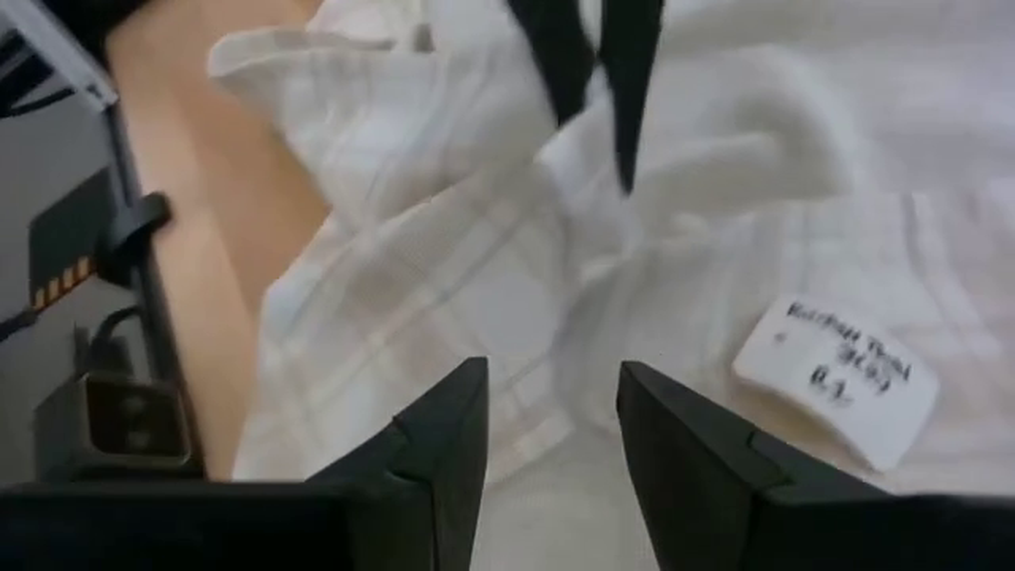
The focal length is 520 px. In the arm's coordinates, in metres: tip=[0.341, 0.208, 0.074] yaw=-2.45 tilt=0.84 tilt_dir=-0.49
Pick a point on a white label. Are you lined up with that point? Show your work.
White label: pixel (819, 356)
Going straight down, the gripper lands at: (630, 426)
Error right in the picture ≈ 0.060 m
Error up in the picture ≈ 0.016 m
Picture right, in the arm's axes = (cos(yaw), sin(yaw)) = (cos(-2.45), sin(-2.45)) = (-0.770, -0.638)
Picture up, in the arm's axes = (-sin(yaw), cos(yaw)) = (0.638, -0.770)
Move = error right × picture right + error up × picture up = 0.060 × (-0.770, -0.638) + 0.016 × (0.638, -0.770) = (-0.036, -0.051) m
Goal = tip + move = (0.341, 0.208) + (-0.036, -0.051) = (0.305, 0.157) m
Length of the move = √((-0.036)² + (-0.051)²) = 0.062 m
Lined up (within 0.02 m)? 0.062 ≥ 0.02, so no
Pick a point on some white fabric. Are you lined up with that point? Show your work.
White fabric: pixel (827, 167)
Going straight down, the gripper lands at: (630, 426)
Error right in the picture ≈ 0.080 m
Error up in the picture ≈ 0.091 m
Picture right, in the arm's axes = (cos(yaw), sin(yaw)) = (cos(-2.45), sin(-2.45)) = (-0.770, -0.638)
Picture up, in the arm's axes = (-sin(yaw), cos(yaw)) = (0.638, -0.770)
Move = error right × picture right + error up × picture up = 0.080 × (-0.770, -0.638) + 0.091 × (0.638, -0.770) = (-0.004, -0.121) m
Goal = tip + move = (0.341, 0.208) + (-0.004, -0.121) = (0.337, 0.087) m
Length of the move = √((-0.004)² + (-0.121)²) = 0.121 m
Lined up (within 0.02 m)? 0.121 ≥ 0.02, so no
